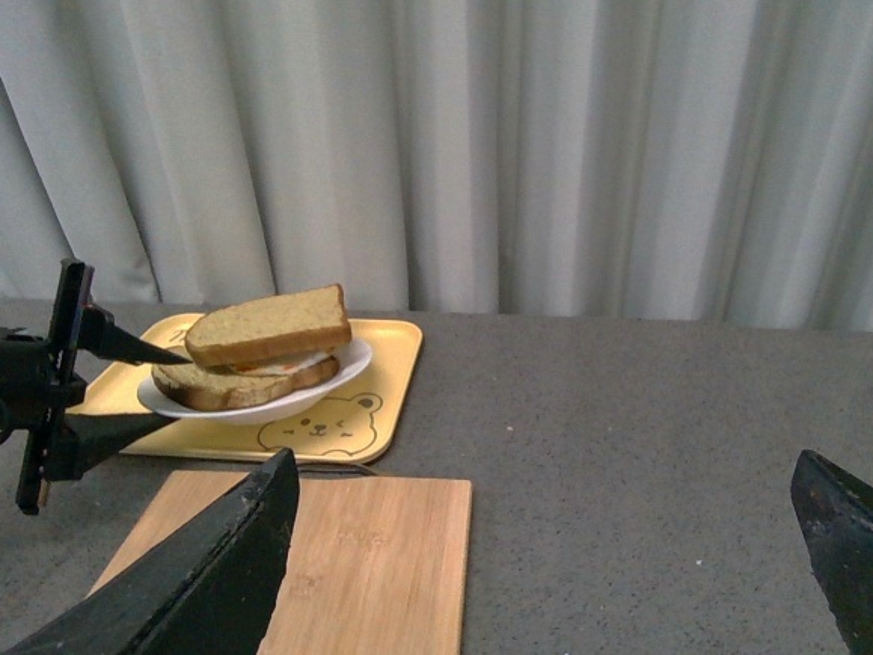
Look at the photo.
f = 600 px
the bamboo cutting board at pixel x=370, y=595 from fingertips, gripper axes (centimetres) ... 7.9 left; 26.2 down; 16.6 forward
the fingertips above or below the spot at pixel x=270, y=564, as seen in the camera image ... above
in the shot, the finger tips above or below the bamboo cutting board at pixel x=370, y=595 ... above
